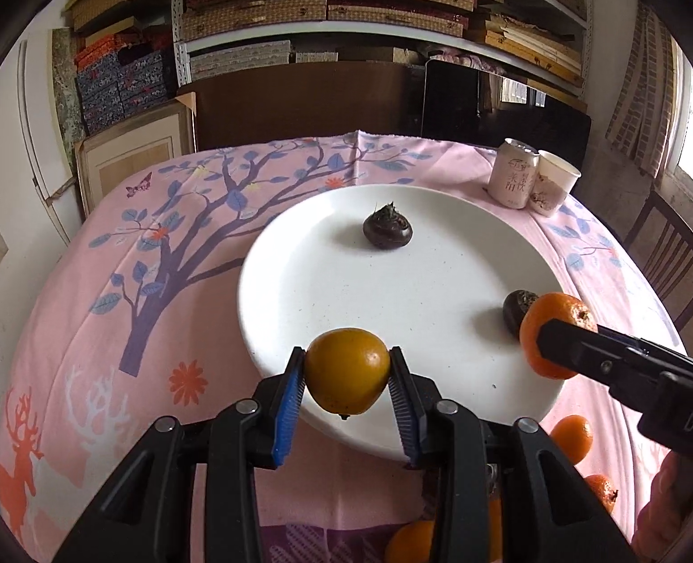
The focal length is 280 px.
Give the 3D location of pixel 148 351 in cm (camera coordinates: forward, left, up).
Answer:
(16.9, 15.4, -5.4)

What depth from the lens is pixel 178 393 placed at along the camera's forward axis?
15.0 centimetres

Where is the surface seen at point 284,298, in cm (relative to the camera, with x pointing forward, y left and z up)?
(19.4, 4.5, -1.2)

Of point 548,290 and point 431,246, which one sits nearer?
point 548,290

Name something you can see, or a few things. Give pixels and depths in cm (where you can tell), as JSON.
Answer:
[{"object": "white plate", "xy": [305, 298], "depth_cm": 20.1}, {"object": "chair", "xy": [668, 262]}, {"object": "smooth yellow-orange fruit", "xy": [347, 378], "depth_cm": 9.7}]

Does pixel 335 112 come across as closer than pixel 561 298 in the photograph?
No

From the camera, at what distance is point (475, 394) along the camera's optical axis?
0.15 m

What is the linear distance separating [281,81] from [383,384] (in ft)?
3.48

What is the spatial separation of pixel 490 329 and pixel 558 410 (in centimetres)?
9.0

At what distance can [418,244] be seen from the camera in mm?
253

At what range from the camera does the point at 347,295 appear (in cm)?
20.8

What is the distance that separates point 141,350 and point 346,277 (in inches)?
7.06

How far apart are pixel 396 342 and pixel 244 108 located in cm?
102.9

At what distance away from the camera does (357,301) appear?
205 millimetres

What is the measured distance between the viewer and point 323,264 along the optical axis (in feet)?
0.74

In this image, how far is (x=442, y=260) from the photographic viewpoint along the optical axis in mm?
240

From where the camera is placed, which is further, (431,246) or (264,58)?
(264,58)

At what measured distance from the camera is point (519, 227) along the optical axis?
29.9 centimetres
